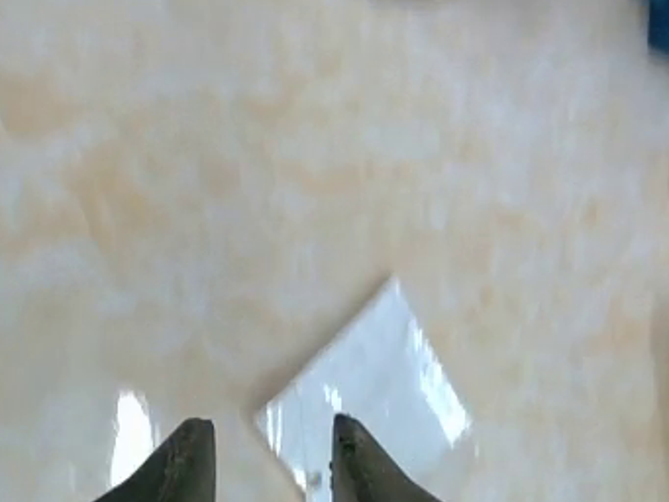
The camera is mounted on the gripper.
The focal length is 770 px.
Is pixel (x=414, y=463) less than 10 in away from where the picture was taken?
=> No
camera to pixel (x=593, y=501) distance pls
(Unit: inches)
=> 18.8
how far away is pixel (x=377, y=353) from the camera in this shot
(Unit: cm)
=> 38.2
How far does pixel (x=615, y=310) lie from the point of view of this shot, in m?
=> 0.506
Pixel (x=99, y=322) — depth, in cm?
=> 29.7
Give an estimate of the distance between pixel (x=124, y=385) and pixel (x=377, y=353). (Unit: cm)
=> 13.4
